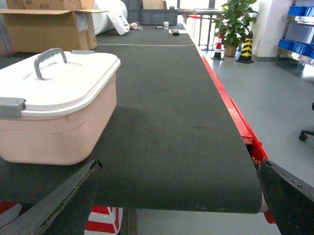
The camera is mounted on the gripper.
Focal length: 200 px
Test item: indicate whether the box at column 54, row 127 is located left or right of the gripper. left
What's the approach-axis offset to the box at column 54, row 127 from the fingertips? 20 centimetres
